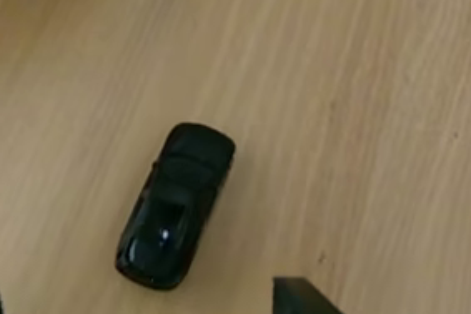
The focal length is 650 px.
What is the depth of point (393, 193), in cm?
26.0
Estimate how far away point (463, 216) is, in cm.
25.6
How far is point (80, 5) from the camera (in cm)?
29.8
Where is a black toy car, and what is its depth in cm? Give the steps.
Position in the image: (177, 205)
Edge pixels: (140, 285), (208, 126)
Span in pixels = sqrt((208 - 140)^2 + (285 - 126)^2) = 173 px
Real span ≈ 6.7 cm
Distance from the camera = focal length * real span / span in pixels = 650 * 6.7 / 173 = 25.2 cm
